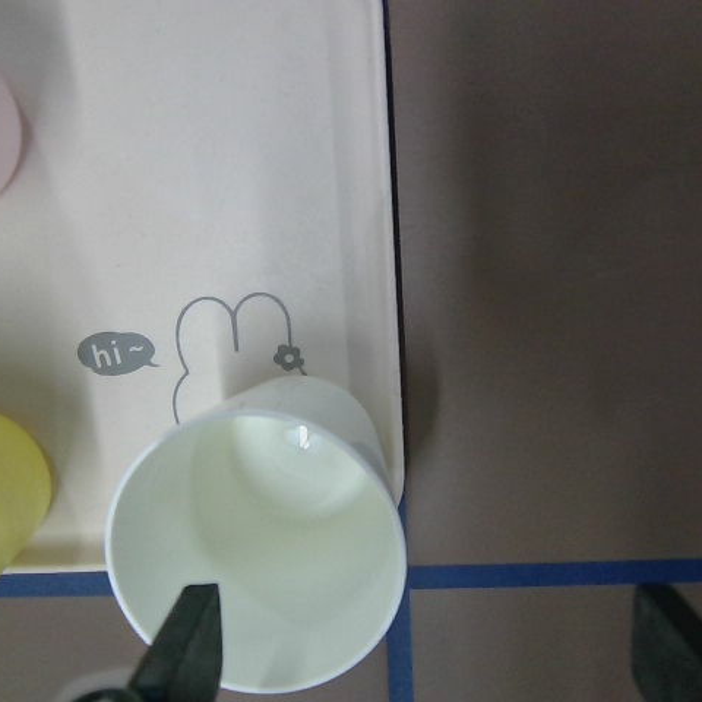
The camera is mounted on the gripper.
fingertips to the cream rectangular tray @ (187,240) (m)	0.148
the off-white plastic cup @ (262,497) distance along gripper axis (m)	0.096
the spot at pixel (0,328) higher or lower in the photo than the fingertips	higher
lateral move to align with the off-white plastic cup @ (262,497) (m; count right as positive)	-0.058
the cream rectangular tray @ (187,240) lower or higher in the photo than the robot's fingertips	higher
